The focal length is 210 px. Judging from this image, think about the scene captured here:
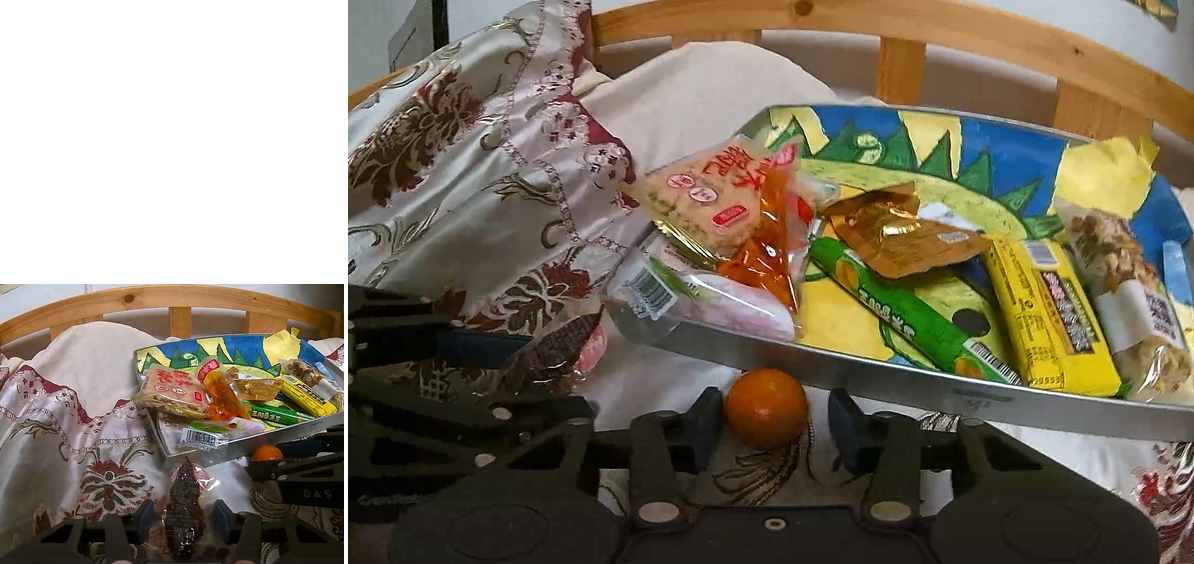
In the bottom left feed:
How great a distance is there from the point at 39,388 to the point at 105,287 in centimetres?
31.0

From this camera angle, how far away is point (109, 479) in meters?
0.186

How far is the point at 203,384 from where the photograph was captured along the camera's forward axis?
236 millimetres

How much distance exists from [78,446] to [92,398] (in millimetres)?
103

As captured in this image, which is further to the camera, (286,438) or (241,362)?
(241,362)

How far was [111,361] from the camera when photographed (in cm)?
34.0

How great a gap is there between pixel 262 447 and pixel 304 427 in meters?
0.065

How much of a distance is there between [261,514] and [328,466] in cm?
7.3

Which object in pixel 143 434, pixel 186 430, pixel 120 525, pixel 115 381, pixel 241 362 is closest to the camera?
pixel 120 525

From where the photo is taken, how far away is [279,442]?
206 mm

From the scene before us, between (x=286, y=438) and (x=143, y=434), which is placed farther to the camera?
(x=143, y=434)

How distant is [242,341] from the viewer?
0.388 metres

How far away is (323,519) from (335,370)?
308 millimetres

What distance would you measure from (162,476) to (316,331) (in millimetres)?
623

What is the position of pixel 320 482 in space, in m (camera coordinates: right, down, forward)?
(0.086, 0.030, 0.095)

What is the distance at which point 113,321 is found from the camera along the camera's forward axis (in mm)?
398

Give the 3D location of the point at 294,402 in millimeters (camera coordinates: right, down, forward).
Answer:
(174, -36, 264)

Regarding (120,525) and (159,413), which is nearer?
(120,525)

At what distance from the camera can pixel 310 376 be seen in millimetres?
278

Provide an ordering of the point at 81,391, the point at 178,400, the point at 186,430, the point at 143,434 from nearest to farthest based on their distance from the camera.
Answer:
1. the point at 186,430
2. the point at 178,400
3. the point at 143,434
4. the point at 81,391

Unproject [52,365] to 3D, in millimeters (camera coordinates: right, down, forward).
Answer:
(-185, -96, 279)

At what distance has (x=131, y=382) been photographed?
33.9 cm

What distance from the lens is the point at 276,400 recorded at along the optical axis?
0.917 ft
